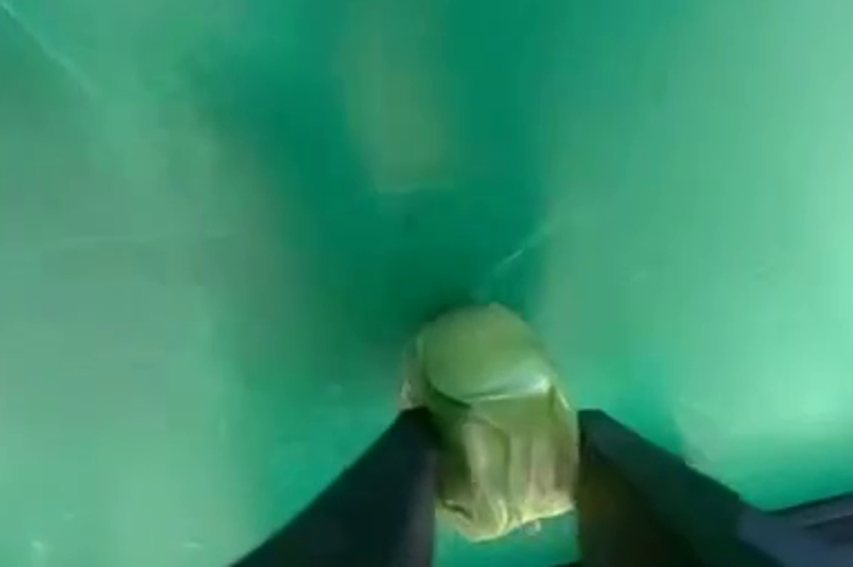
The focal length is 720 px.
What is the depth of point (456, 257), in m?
0.11
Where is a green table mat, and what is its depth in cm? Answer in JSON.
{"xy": [77, 197], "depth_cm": 9.3}
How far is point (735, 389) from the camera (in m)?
0.15
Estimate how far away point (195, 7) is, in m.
0.08
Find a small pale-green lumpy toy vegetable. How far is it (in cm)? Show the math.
Pixel: (494, 445)
Endpoints: (451, 311), (533, 523)
Span in pixels = sqrt((533 - 451)^2 + (523 - 311)^2) = 227 px
Physical span ≈ 3.5 cm
Depth = focal length * physical span / span in pixels = 720 * 3.5 / 227 = 11.1 cm
